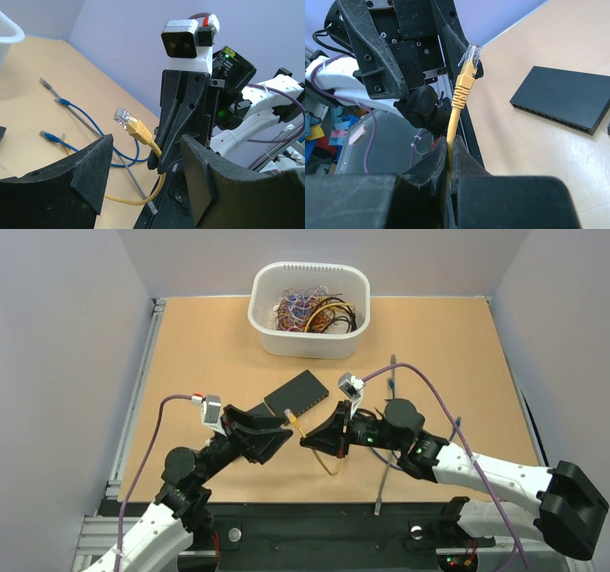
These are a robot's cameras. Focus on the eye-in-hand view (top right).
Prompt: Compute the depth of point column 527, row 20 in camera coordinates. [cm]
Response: 54.4

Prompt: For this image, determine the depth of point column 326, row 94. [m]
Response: 0.444

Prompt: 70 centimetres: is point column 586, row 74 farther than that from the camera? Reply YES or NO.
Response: NO

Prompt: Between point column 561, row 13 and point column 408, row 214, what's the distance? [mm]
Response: 591

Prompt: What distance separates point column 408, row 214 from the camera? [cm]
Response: 4.0

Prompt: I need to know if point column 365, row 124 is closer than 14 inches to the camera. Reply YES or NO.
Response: NO

